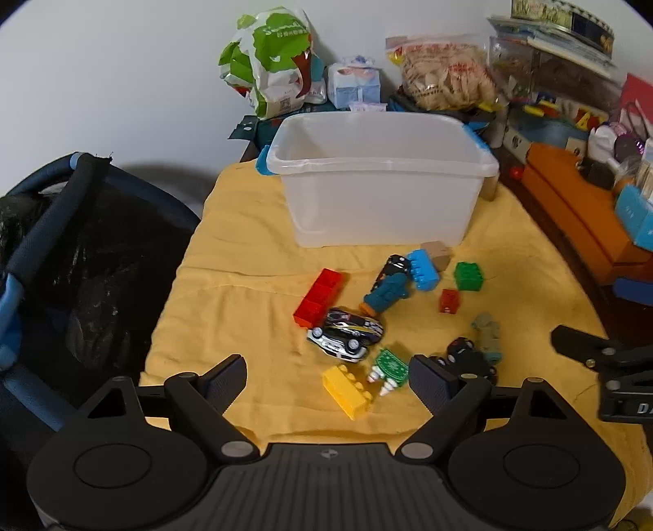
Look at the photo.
- The green brick near column 469, row 275 stays where it is. Does the toy car need to be moved left or right to reach it?
[A] right
[B] left
- [A]
- hey, in this photo is the green brick near column 469, row 275 on the left or right side of the yellow brick near column 347, row 391?
[A] right
[B] left
- [A]
- When the yellow brick near column 347, row 391 is moved to the red brick near column 320, row 295, is the motion up or down in the image?
[A] up
[B] down
- [A]
- The yellow brick near column 347, row 391 is fixed in place; which horizontal direction should the yellow cloth near column 244, row 286 be shifted to reach it?
[A] left
[B] right
- [B]
